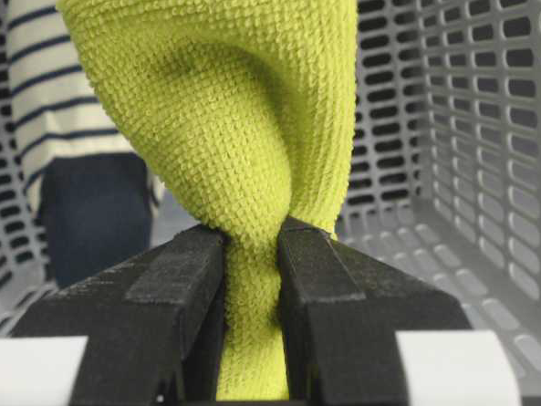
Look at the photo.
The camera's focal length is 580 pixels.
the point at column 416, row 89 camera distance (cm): 49.2
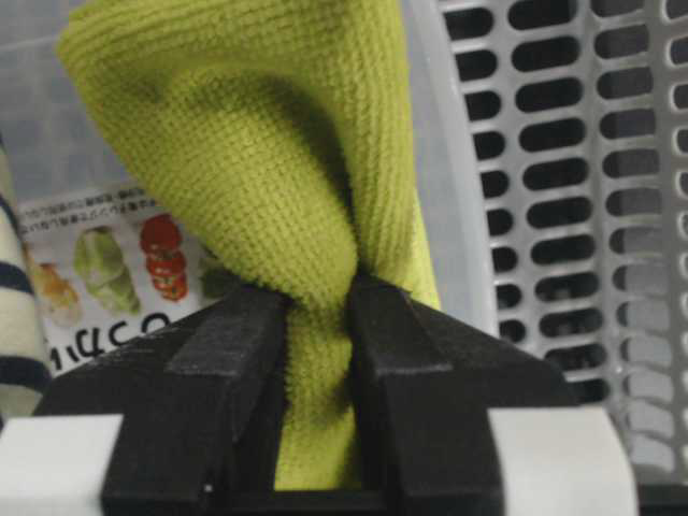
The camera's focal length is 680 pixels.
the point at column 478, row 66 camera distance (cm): 23.5
